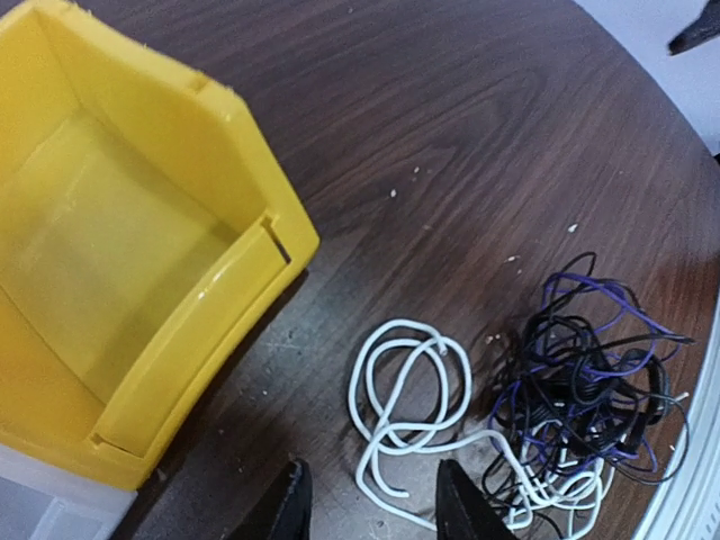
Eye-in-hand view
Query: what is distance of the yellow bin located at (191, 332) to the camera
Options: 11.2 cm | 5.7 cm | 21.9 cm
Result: 11.2 cm
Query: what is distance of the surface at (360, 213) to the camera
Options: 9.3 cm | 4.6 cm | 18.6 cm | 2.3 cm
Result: 18.6 cm
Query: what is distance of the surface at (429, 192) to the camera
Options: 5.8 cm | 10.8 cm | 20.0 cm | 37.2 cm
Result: 20.0 cm
